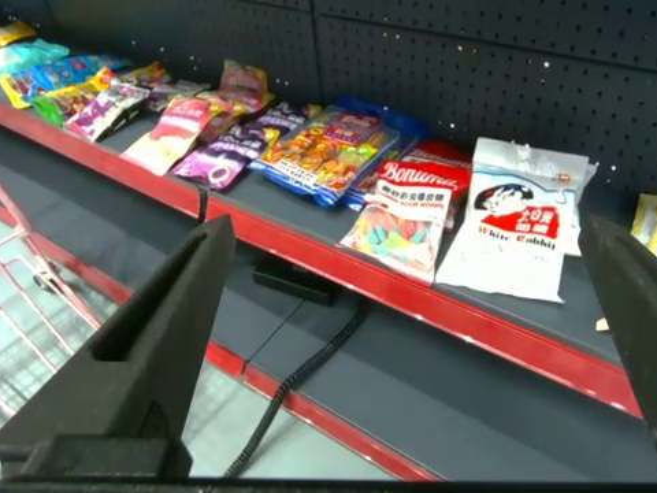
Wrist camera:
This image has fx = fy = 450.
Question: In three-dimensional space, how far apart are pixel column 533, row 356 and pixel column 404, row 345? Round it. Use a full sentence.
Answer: The distance separating pixel column 533, row 356 and pixel column 404, row 345 is roughly 0.45 m.

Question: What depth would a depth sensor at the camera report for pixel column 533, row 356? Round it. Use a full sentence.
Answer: From the look of it, pixel column 533, row 356 is 0.46 m from the camera.

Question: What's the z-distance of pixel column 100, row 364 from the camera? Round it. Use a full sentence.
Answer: The scene depth at pixel column 100, row 364 is 0.08 m.

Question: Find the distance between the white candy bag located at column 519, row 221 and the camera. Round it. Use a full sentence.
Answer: Measured from the camera, the white candy bag located at column 519, row 221 is 0.50 m away.

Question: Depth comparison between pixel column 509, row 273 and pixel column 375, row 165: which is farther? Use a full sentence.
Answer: As for pixel column 509, row 273 and pixel column 375, row 165, the farther away is pixel column 375, row 165.

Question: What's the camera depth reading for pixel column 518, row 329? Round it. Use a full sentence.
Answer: From the viewpoint of this photo, pixel column 518, row 329 is 0.46 m away.

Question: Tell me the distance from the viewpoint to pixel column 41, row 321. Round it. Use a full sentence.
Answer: The depth of pixel column 41, row 321 is 1.18 m.

